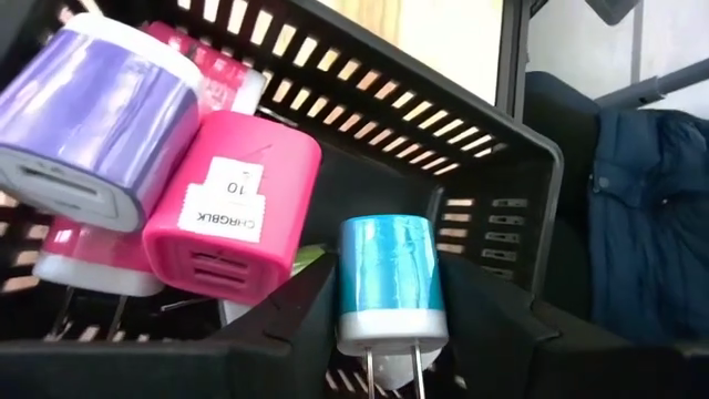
The pink block @ 234,211 sits, compared with the purple block @ 94,115, to the right in the photo.
Taking the pink block @ 234,211 as reference, the blue plug block @ 388,261 appears on the right side in the photo.
The vertical direction in the image that takes the gripper away from the purple block @ 94,115 is down.
The way the pink block @ 234,211 must go, vertically in the frame, to land at the purple block @ 94,115 is up.
Along the image's vertical axis, the blue plug block @ 388,261 is displaced from the purple block @ 94,115 in this direction: down.
